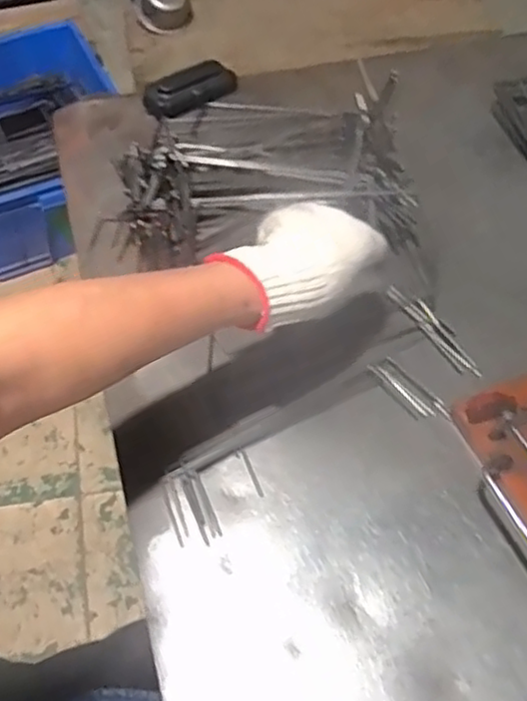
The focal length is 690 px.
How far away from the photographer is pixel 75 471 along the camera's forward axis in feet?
4.152

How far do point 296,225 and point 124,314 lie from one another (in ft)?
0.514

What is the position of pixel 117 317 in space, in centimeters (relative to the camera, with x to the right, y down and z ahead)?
(-8.6, -1.9, 39.5)

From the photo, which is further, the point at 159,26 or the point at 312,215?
the point at 159,26

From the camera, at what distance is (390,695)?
456 mm

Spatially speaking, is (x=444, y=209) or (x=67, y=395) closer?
(x=67, y=395)

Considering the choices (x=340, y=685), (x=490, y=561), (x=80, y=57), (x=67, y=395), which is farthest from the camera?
(x=80, y=57)

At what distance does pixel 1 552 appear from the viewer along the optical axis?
3.838ft

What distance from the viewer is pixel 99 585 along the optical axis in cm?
114.4

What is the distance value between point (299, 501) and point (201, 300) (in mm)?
184

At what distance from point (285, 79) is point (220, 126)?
0.353 ft

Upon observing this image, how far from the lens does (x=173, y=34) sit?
1809 millimetres

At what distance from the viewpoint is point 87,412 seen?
4.336 feet

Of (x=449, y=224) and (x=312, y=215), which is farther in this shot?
(x=449, y=224)

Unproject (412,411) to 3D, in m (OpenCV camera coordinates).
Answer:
(0.117, 0.049, 0.561)

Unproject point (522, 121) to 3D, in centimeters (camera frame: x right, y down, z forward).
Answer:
(27.1, -24.3, 76.4)

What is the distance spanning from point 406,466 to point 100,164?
1.431ft

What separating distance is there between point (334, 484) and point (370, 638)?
0.112 m

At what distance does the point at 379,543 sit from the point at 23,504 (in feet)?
2.946

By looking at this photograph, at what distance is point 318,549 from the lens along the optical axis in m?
0.505

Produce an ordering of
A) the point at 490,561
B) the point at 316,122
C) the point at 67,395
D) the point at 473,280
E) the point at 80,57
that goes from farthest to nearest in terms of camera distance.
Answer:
the point at 80,57 > the point at 316,122 > the point at 473,280 > the point at 490,561 > the point at 67,395

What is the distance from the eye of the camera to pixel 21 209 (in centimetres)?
138.0

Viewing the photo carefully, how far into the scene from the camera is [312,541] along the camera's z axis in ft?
1.666
